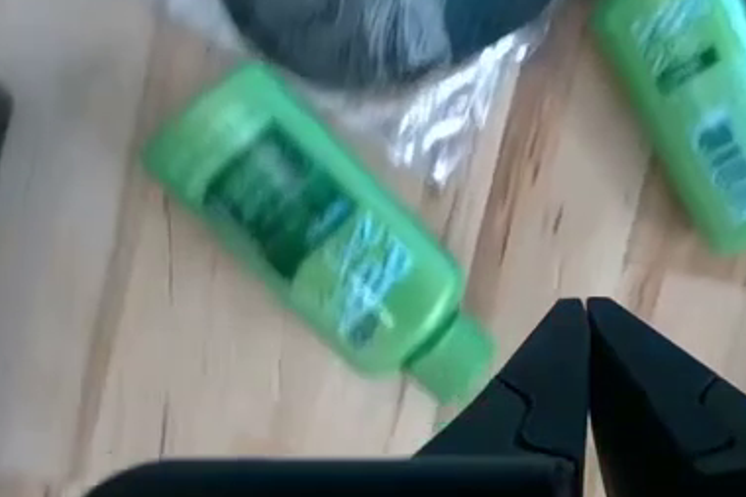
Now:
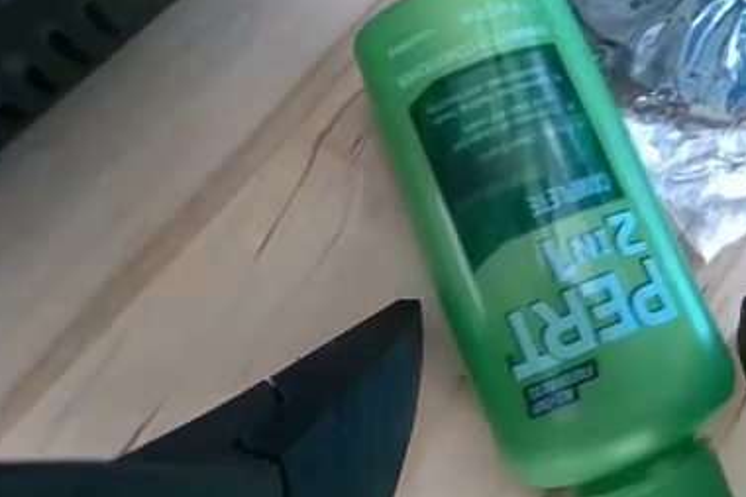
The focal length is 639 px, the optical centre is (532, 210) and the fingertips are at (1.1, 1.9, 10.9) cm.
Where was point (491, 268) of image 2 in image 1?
[299, 281]
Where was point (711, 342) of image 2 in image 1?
[445, 261]
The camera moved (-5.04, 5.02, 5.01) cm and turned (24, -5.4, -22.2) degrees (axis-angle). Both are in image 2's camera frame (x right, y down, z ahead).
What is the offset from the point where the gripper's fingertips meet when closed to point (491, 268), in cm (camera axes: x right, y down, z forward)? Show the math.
In image 1: (299, 281)
Lens distortion: small
Without the rotation = (299, 281) rotated by (-24, 5.4, 22.2) degrees = (278, 472)
Parallax in x = 278 - 491 = -213 px
Pixels from centre = 278 - 532 = -254 px
Depth = (focal length * move right - pixels from centre * move ahead) / parallax = (639 * (-5.04) - (-254) * 5.01) / (-213) = (-3220.56 - (-1272.54)) / (-213) = -1948.02 / (-213) = 9.1 cm
Right of the camera = (x - centre x) * depth / focal length = (491 - 532) * 9.1 / 639 = -0.6 cm
Down from the camera = (y - centre y) * depth / focal length = (268 - 210) * 9.1 / 639 = 0.8 cm
From the fingertips = (right, down, depth) - fingertips = (-0.6, 0.8, 9.1) - (1.1, 1.9, 10.9) = (-1.7, -1.1, -1.8) cm
Between the fingers? maybe
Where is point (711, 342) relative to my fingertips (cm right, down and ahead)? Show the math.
In image 1: (445, 261)
Lens distortion: small
Without the rotation = (445, 261) rotated by (-24, 5.4, 22.2) degrees = (429, 517)
Parallax in x = 429 - 711 = -282 px
Pixels from centre = 429 - 532 = -103 px
Depth = (focal length * move right - pixels from centre * move ahead) / parallax = (639 * (-5.04) - (-103) * 5.01) / (-282) = (-3220.56 - (-516.03)) / (-282) = -2704.53 / (-282) = 9.6 cm
Right of the camera = (x - centre x) * depth / focal length = (711 - 532) * 9.6 / 639 = 2.7 cm
Down from the camera = (y - centre y) * depth / focal length = (342 - 210) * 9.6 / 639 = 2.0 cm
From the fingertips = (right, down, depth) - fingertips = (2.7, 2.0, 9.6) - (1.1, 1.9, 10.9) = (1.6, 0.1, -1.3) cm
Between the fingers? yes
